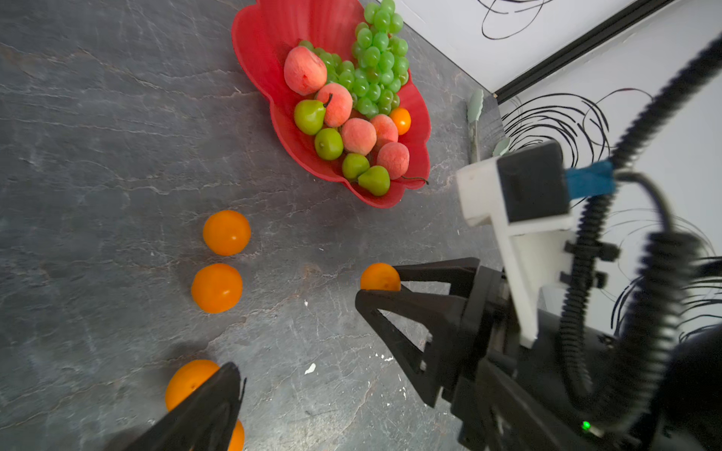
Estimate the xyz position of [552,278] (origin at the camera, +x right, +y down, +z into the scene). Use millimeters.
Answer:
(104, 27, 138)

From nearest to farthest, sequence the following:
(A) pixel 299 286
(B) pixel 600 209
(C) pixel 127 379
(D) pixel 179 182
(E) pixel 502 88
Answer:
(B) pixel 600 209, (C) pixel 127 379, (D) pixel 179 182, (A) pixel 299 286, (E) pixel 502 88

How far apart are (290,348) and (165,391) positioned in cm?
8.8

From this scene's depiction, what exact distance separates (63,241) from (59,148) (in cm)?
5.7

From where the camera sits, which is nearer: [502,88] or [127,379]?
[127,379]

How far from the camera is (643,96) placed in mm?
556

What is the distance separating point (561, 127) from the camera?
2.179ft

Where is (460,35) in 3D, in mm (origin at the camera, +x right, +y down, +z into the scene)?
(223, -401, 576)

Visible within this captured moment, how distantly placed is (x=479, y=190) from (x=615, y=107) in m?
0.737

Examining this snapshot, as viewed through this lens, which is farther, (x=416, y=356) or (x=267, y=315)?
(x=267, y=315)

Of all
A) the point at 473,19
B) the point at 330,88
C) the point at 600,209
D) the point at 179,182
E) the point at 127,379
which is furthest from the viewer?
the point at 473,19

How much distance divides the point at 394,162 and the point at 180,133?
205mm

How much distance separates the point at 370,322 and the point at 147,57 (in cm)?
26.3

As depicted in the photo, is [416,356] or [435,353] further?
[416,356]

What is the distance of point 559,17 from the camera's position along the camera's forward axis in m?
0.568

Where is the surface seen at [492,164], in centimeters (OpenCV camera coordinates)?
(6.5, -2.8, 12.6)

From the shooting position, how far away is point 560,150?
4.43 inches

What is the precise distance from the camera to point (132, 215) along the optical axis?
0.175 metres

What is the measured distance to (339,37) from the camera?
0.318 m

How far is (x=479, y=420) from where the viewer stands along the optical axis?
0.416 feet

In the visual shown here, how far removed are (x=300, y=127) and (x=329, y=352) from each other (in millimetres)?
213

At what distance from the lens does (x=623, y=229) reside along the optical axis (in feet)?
1.858

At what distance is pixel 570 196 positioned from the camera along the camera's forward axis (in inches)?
4.71
